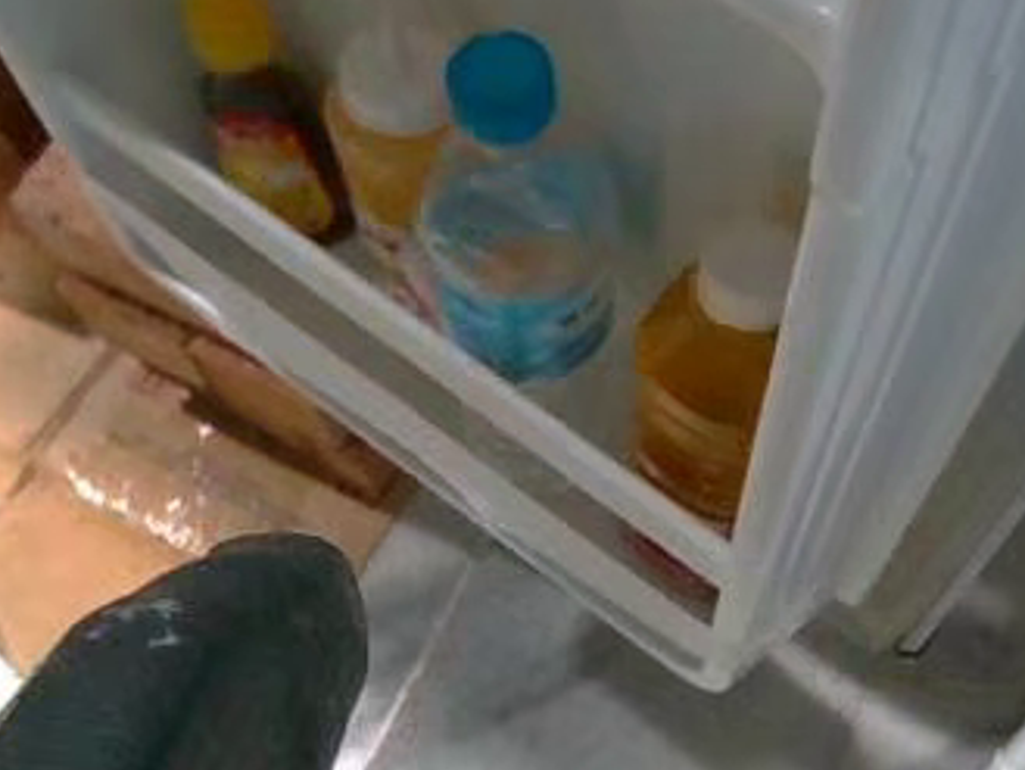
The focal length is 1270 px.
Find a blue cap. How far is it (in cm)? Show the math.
Position in the image: (496, 73)
Endpoints: (494, 36), (509, 144)
Span in pixels = √((509 - 494)² + (144 - 36)²) = 109 px
Real span ≈ 3.1 cm
Depth = focal length × real span / span in pixels = 1270 × 3.1 / 109 = 36.1 cm
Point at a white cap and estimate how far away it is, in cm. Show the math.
Position in the image: (746, 260)
Endpoints: (732, 327), (755, 223)
Span in pixels = √((755 - 732)² + (327 - 223)²) = 107 px
Real span ≈ 3.2 cm
Depth = focal length × real span / span in pixels = 1270 × 3.2 / 107 = 38.0 cm
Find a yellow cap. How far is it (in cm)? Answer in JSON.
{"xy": [225, 17], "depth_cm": 48.9}
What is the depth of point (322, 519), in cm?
85.0
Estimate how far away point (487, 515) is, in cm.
51.8
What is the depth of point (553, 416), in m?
0.447
